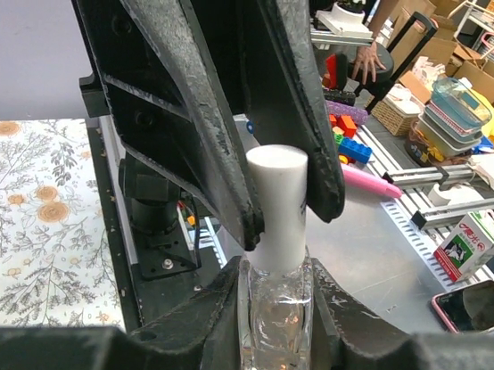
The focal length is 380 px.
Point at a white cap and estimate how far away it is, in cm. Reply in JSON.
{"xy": [277, 162], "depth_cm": 9.3}
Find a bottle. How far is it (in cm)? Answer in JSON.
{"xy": [275, 283], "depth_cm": 10.5}
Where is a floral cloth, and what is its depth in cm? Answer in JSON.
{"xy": [7, 258], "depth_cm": 48.4}
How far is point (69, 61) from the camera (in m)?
0.67
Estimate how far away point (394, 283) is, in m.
0.62
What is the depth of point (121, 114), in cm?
13.2
